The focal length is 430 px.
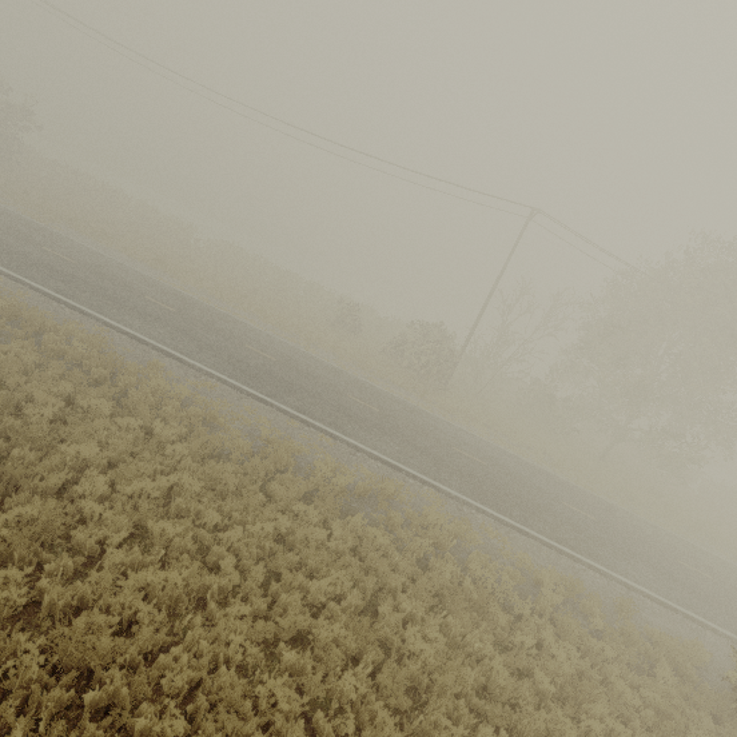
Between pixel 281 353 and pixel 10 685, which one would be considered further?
pixel 281 353

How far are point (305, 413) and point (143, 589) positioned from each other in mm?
8412

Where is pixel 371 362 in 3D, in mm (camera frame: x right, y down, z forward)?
(245, -332, 24218)

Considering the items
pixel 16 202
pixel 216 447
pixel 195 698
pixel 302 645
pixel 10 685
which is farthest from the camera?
pixel 16 202

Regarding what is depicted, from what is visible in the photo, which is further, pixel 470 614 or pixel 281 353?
pixel 281 353

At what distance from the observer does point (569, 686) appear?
28.5 feet

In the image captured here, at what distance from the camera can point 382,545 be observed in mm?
10617

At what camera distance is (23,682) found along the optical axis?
5.46 metres

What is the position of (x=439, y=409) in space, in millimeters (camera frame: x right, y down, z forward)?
(3964, 2240, 23276)

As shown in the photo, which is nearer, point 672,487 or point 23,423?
point 23,423

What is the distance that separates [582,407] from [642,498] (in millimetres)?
7376

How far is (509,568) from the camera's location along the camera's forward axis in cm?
1156

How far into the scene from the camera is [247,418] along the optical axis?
13395 millimetres

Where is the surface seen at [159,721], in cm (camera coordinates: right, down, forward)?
(-260, 442, 555)

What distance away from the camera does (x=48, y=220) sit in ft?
81.4

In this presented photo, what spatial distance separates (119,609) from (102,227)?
91.7 feet

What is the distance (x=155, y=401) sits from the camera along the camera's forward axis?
12146 millimetres

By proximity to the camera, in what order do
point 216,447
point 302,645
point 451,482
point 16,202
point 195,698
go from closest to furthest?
point 195,698
point 302,645
point 216,447
point 451,482
point 16,202

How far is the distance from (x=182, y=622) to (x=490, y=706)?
5506 millimetres

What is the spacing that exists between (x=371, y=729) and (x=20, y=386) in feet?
35.7

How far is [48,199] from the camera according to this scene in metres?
28.6

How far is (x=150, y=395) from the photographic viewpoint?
1193 centimetres
